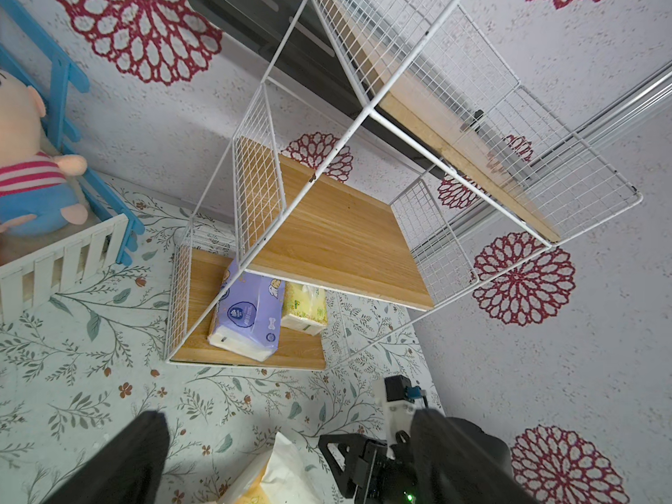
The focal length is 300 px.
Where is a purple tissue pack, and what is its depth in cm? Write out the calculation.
Location: (248, 311)
Endpoints: (215, 308), (279, 322)
Span in pixels = √((279 − 215)² + (322 − 308)²) = 66 px
Physical span ≈ 10.5 cm
Distance from the camera = focal length × physical span / span in pixels = 300 × 10.5 / 66 = 47.7 cm
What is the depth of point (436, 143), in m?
0.20
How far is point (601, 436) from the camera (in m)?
0.54
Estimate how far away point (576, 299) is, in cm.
61.4
